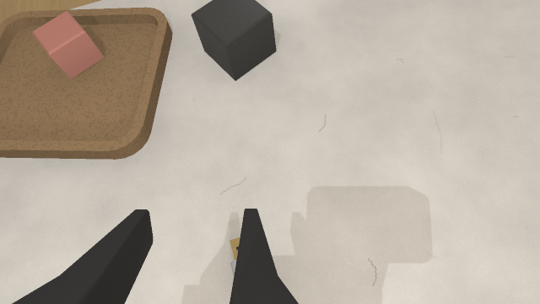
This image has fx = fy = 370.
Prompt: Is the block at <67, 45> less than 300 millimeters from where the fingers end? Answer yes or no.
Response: yes

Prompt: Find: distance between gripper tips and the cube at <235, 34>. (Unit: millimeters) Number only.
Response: 155

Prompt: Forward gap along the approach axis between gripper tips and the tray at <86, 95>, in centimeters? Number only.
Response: 16.8

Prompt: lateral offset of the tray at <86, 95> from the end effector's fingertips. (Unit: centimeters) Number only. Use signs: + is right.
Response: -11.2

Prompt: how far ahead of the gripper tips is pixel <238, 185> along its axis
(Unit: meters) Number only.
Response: 0.111

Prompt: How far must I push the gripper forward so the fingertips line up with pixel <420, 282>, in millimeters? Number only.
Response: 62

